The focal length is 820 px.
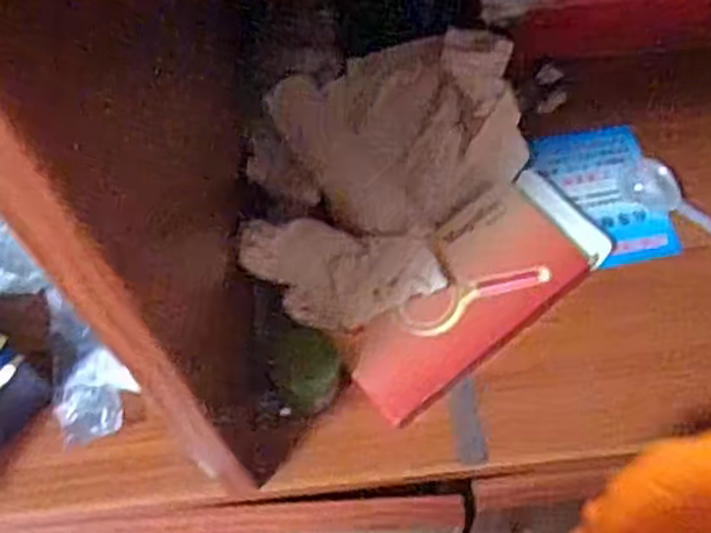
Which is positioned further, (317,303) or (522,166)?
(522,166)

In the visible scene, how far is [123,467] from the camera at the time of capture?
495mm

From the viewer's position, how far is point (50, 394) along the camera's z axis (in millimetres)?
514

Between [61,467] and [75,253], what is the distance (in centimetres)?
30.7

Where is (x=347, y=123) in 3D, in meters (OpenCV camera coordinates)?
(-0.006, -0.098, 0.565)

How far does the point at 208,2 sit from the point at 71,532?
344 mm

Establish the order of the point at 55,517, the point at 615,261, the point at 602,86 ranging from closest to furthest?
the point at 55,517
the point at 615,261
the point at 602,86

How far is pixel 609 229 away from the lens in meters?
0.561

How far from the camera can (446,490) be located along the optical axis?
50.8 cm

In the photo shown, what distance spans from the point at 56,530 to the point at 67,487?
1.01 inches

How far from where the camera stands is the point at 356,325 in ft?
1.667

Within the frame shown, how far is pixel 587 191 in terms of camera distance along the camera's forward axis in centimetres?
57.7

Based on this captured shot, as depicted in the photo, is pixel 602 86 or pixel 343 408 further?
pixel 602 86

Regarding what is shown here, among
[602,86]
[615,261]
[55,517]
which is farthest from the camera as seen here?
[602,86]

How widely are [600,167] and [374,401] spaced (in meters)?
0.238

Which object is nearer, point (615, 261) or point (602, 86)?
point (615, 261)

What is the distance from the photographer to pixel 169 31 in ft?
1.770

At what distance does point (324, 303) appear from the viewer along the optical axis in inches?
19.94

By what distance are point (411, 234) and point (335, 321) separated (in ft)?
0.238

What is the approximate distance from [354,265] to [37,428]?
21.8 cm

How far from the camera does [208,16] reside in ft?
1.799

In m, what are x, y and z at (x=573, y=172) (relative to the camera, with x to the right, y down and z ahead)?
(0.156, -0.068, 0.586)

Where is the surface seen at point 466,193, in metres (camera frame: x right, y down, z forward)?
(0.076, -0.050, 0.562)
